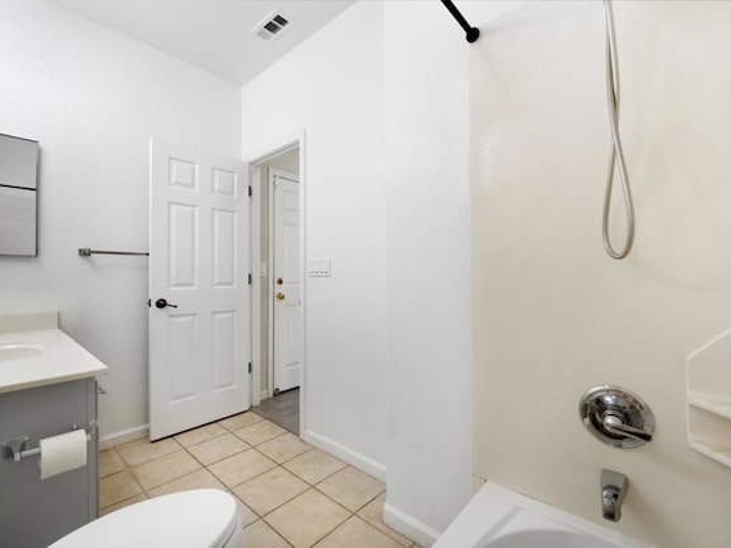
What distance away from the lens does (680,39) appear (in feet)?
2.24

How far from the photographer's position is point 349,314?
1843 millimetres

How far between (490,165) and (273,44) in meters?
1.91

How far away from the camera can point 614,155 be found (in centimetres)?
74

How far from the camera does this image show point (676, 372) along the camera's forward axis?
2.24 ft

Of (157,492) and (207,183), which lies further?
(207,183)

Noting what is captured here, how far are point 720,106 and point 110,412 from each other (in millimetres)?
1646

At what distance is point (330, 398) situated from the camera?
194 cm

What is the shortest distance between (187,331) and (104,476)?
145 cm

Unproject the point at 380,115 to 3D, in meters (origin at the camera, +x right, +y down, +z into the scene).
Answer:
(0.08, -0.86, 1.71)

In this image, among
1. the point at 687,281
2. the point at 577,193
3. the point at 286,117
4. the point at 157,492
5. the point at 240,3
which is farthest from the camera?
the point at 286,117

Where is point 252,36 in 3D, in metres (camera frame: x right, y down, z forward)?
(-0.71, -1.49, 1.98)

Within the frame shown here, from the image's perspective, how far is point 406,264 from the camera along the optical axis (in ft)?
4.21

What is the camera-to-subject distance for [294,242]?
301 cm

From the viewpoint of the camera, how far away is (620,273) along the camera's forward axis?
0.74m

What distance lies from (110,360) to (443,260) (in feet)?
3.50

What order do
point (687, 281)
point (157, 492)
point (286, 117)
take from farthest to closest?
point (286, 117) → point (157, 492) → point (687, 281)

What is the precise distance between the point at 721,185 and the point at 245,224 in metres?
2.19

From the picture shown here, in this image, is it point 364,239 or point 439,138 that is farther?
point 364,239

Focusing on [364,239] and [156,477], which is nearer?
[156,477]

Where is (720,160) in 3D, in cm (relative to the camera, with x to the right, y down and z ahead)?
(72, -23, 64)

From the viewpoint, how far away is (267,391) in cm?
274

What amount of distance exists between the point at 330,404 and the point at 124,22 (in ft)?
6.23
